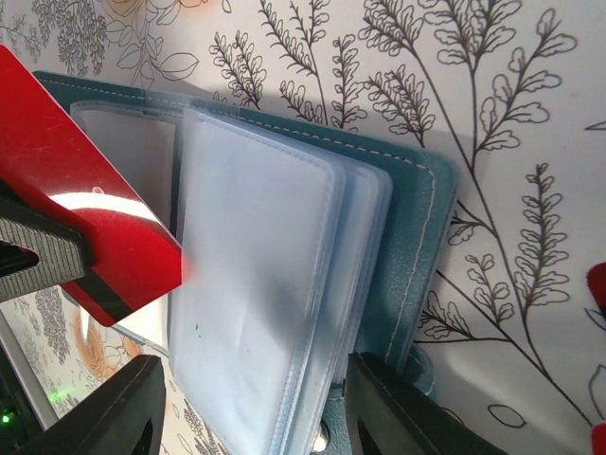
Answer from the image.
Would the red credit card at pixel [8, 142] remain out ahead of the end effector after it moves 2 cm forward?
yes
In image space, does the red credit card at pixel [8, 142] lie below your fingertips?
No.
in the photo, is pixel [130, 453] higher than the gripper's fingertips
No.
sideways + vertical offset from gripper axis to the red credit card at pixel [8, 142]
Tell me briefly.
About 7.7 cm left and 4.3 cm up.
